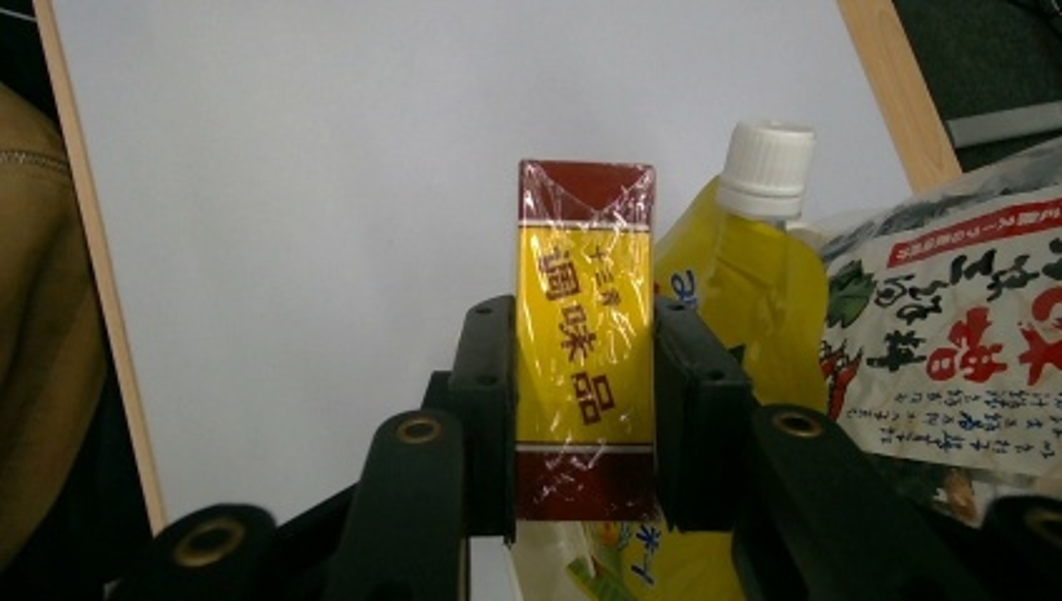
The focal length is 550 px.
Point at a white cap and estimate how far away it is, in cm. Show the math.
Location: (767, 164)
Edge pixels: (755, 216), (775, 123)
Apparent span = √((775 - 755)² + (216 - 123)²) = 95 px
Physical span ≈ 2.2 cm
Distance = focal length × physical span / apparent span = 550 × 2.2 / 95 = 12.7 cm
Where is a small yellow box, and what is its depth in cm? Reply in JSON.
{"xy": [587, 314], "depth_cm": 9.3}
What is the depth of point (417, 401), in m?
0.30
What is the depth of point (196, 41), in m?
0.31
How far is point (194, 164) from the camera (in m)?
0.30
